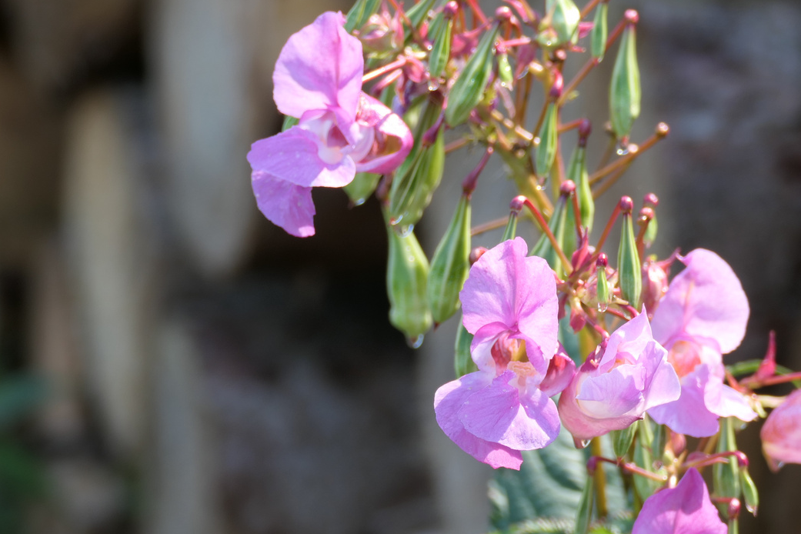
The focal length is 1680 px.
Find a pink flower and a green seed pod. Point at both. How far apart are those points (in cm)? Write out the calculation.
Pink flower: pixel (506, 359), depth ≈ 26.2 cm
Green seed pod: pixel (451, 264), depth ≈ 28.8 cm
Difference across the image ≈ 1.6 cm
Depth difference = 28.8 - 26.2 = 2.6 cm
Total distance = sqrt(difference across the image^2 + depth difference^2) = sqrt(1.6^2 + 2.6^2) = 3.1 cm
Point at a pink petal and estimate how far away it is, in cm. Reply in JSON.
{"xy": [513, 298], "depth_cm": 25.8}
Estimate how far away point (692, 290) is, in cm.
27.9
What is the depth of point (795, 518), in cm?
40.9
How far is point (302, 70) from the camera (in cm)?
27.2
